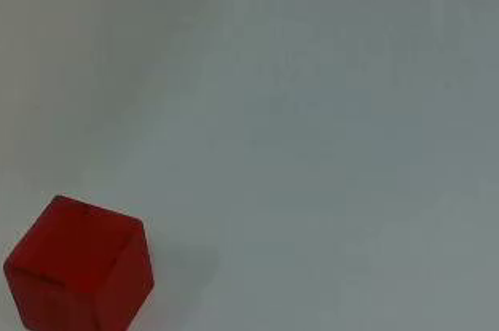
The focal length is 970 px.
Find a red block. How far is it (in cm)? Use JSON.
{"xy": [80, 272], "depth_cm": 42.3}
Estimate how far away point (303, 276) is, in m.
0.476
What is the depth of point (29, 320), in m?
0.454
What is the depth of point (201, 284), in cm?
47.5
